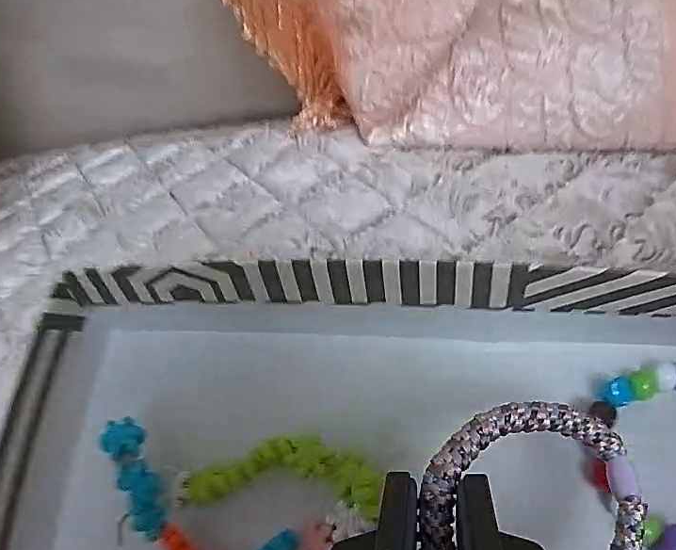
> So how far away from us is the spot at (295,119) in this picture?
29.2 cm.
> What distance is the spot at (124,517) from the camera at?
16.1 cm.
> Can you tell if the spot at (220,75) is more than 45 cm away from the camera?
No.
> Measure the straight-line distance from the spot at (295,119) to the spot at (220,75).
4.8 cm.
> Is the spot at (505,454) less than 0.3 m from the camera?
Yes.
